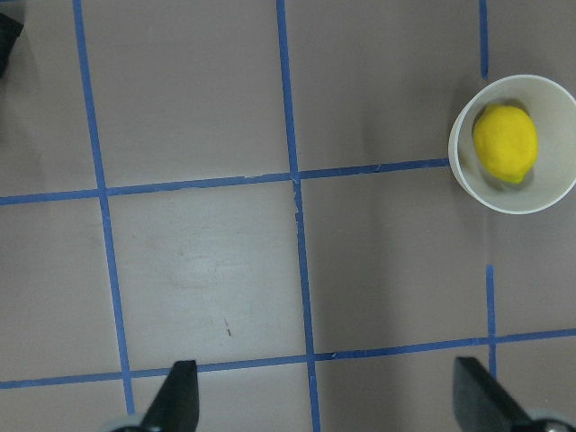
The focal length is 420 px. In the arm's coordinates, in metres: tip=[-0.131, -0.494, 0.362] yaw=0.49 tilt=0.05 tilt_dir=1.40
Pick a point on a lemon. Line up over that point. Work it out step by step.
Lemon: at (505, 135)
Going straight down, the gripper lands at: (293, 242)
Offset right in the picture ~ 0.238 m
Offset up in the picture ~ 0.123 m
Picture right, in the arm's axes = (cos(yaw), sin(yaw)) = (cos(0.49), sin(0.49)) = (0.882, 0.471)
Picture up, in the arm's axes = (-sin(yaw), cos(yaw)) = (-0.471, 0.882)
Move = offset right * picture right + offset up * picture up = 0.238 * (0.882, 0.471) + 0.123 * (-0.471, 0.882) = (0.152, 0.221) m
New position = tip + move = (-0.131, -0.494) + (0.152, 0.221) = (0.021, -0.273) m
Distance to move = sqrt(0.152**2 + 0.221**2) = 0.268 m
Lined up already (within 0.02 m)? 0.268 >= 0.02, so no
